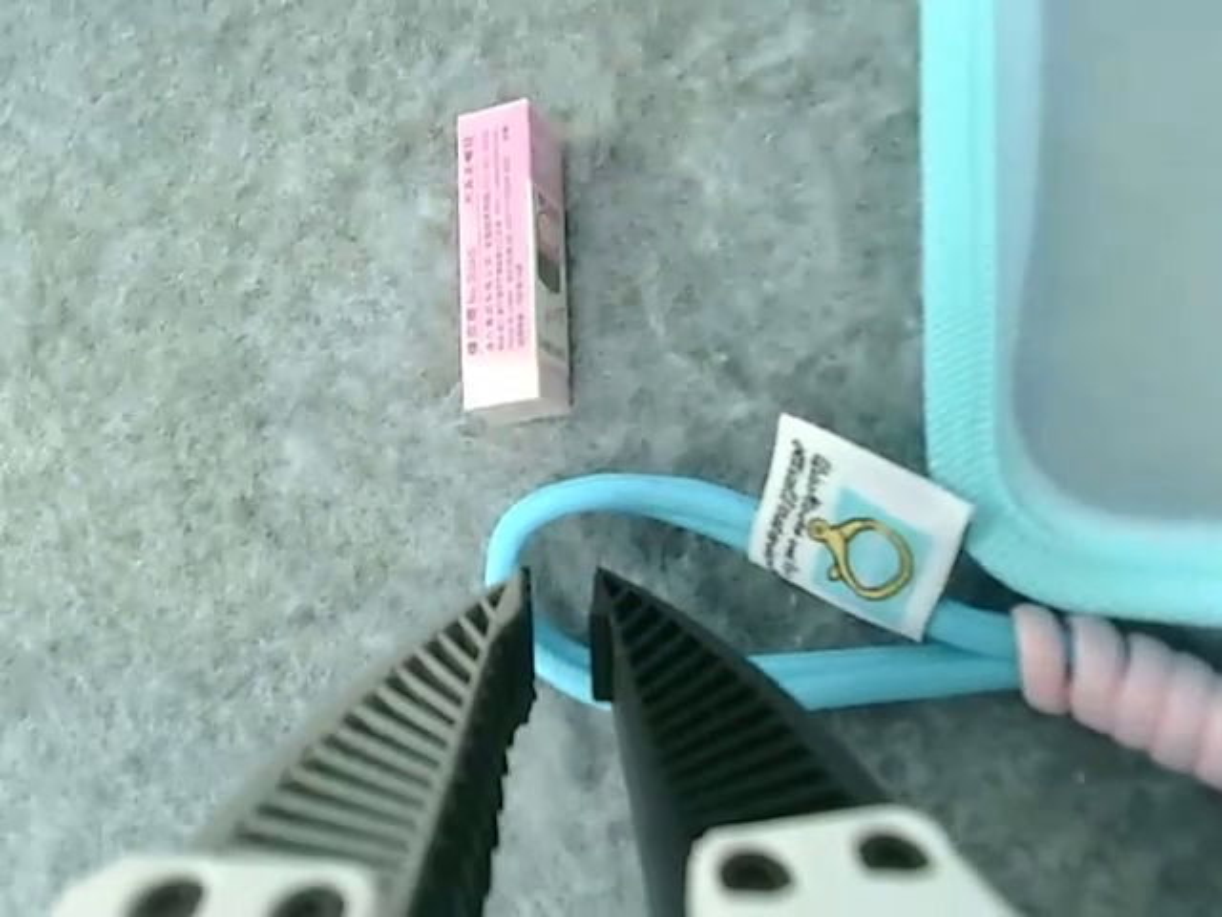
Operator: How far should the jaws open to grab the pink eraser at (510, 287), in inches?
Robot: Approx. 0.8 inches.
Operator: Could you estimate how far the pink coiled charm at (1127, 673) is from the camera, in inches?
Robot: Approx. 4.3 inches.
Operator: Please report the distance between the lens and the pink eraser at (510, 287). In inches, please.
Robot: Approx. 5.9 inches.
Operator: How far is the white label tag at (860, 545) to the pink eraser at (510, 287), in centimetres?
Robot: Approx. 7.3 centimetres.
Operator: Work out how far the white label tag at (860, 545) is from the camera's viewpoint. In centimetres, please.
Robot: Approx. 12.3 centimetres.
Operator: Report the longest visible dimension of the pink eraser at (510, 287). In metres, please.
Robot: Approx. 0.057 metres.
